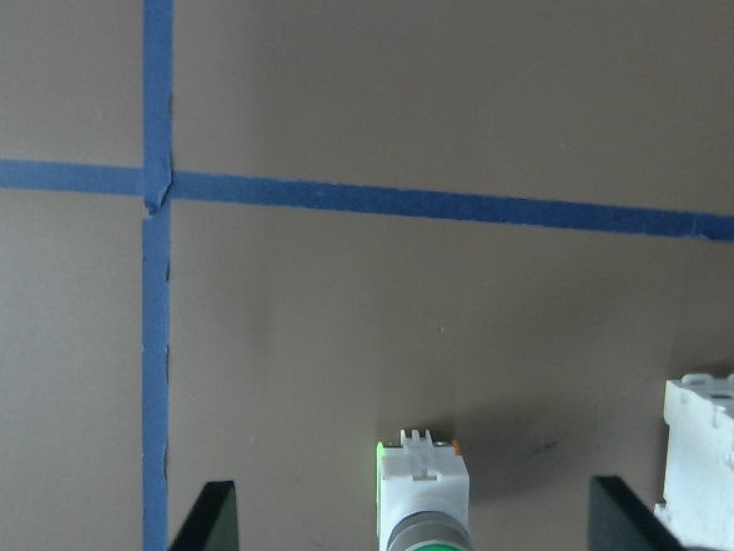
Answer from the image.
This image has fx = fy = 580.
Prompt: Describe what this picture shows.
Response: A wrist or gripper camera looks down at a brown-grey surface marked with crossing strips of tape, with a white device with a round metal-rimmed top near the bottom and another white plastic piece at the right edge.

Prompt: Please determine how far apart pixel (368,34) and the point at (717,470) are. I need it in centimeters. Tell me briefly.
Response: Close to 18.7 cm.

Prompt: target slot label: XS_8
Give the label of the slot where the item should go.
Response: The item should go in slot XS_8.

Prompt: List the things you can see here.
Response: Strips of tape, a white device with a round metal-rimmed part, a white plastic piece, and two dark gripper fingers.

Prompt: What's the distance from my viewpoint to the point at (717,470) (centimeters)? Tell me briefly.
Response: The point at (717,470) sits about 19.0 cm away.

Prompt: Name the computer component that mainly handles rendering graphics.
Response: The GPU.

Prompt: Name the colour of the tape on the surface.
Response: Blue.

